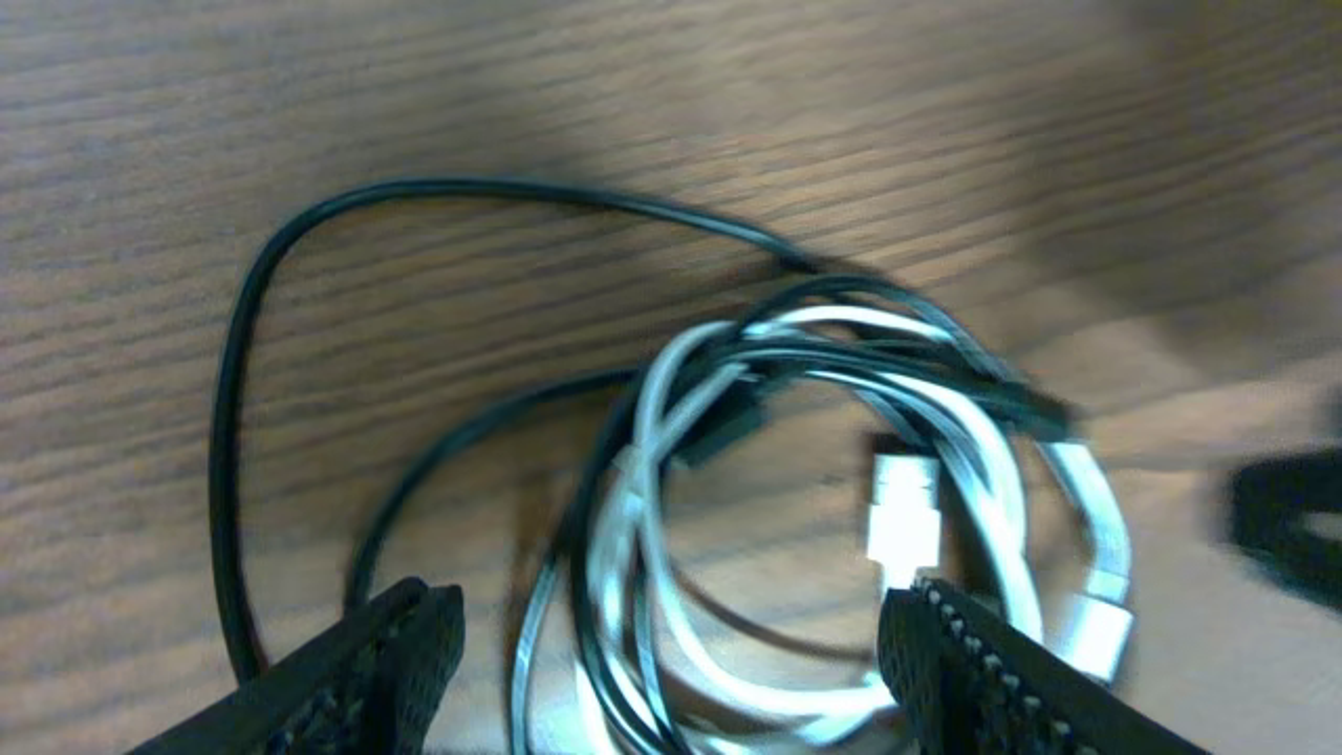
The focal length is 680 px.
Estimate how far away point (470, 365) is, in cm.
15.6
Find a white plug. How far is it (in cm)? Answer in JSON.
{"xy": [902, 510], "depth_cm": 17.0}
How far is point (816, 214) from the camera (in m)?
0.180
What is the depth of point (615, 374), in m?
0.162
